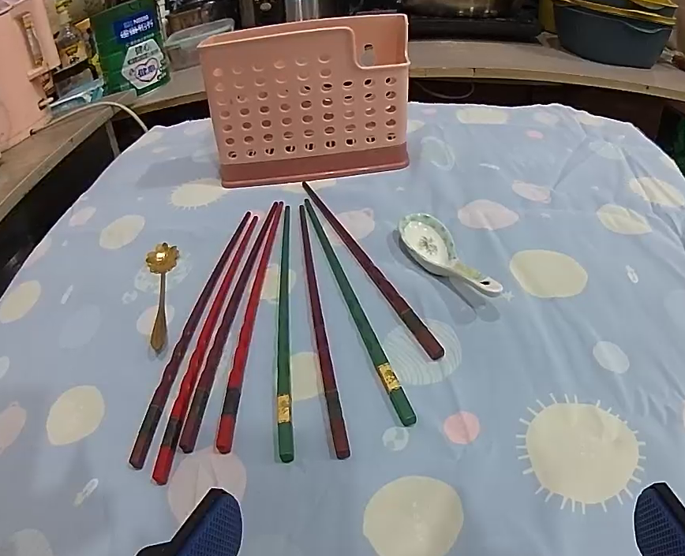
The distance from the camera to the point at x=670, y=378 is 9.4 inches.
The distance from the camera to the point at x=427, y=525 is 7.9 inches.
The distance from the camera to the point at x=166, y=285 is 14.4 inches.
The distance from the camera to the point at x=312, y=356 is 11.4 inches.
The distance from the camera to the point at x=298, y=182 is 18.4 inches.
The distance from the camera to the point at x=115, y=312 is 13.7 inches.
